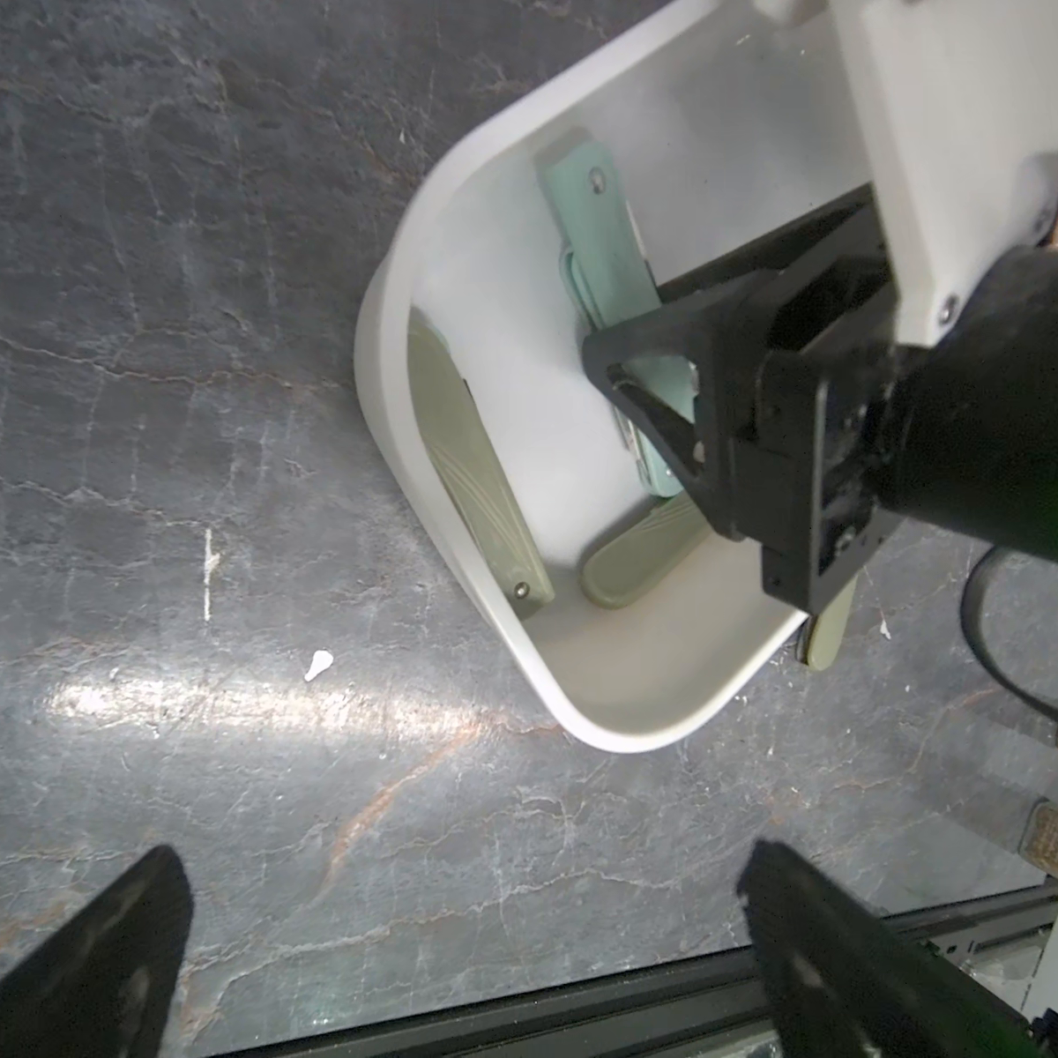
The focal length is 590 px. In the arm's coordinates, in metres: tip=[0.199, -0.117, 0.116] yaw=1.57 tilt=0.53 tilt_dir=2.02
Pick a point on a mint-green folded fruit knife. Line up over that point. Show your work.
Mint-green folded fruit knife: at (599, 239)
Where the gripper would land: (303, 626)
Gap right in the image ≈ 0.105 m
Gap up in the image ≈ 0.114 m
Image right, in the arm's axes = (cos(yaw), sin(yaw)) = (cos(1.57), sin(1.57)) = (0.001, 1.000)
Image up, in the arm's axes = (-sin(yaw), cos(yaw)) = (-1.000, 0.001)
Move = gap right × image right + gap up × image up = 0.105 × (0.001, 1.000) + 0.114 × (-1.000, 0.001) = (-0.114, 0.105) m
New position = tip + move = (0.199, -0.117) + (-0.114, 0.105) = (0.085, -0.012) m
Length of the move = √((-0.114)² + 0.105²) = 0.155 m
Lined up to begin with (within 0.02 m)? 0.155 ≥ 0.02, so no
